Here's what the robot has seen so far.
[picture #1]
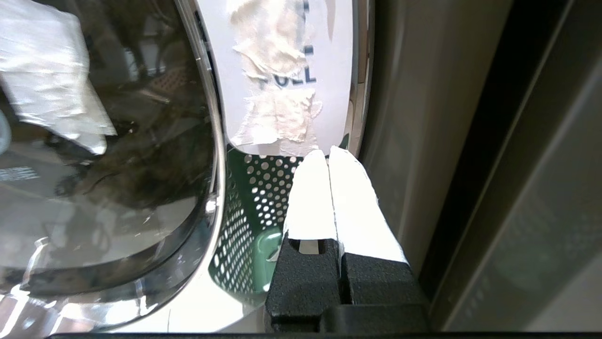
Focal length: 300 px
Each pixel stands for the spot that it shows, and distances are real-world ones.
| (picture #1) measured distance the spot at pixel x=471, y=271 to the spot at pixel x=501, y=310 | 54mm |
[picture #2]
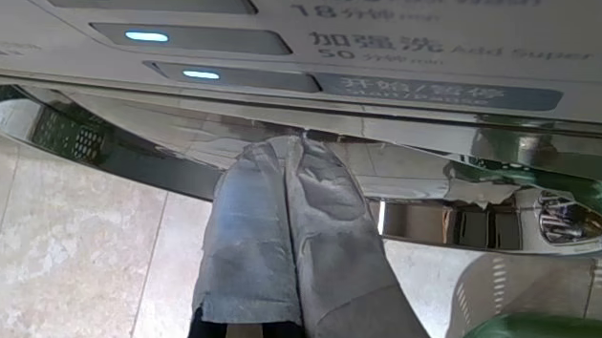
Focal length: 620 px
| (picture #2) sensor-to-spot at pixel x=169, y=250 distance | 1065mm |
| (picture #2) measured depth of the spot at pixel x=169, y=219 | 1073mm |
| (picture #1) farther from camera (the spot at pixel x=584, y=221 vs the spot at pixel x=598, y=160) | The spot at pixel x=584, y=221 |
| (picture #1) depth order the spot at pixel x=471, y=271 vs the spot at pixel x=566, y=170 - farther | The spot at pixel x=471, y=271 |
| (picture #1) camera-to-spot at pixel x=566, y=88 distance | 146mm |
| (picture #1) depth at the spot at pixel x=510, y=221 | 206mm |
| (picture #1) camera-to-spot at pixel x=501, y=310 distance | 273mm |
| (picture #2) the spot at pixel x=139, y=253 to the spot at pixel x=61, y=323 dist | 207mm |
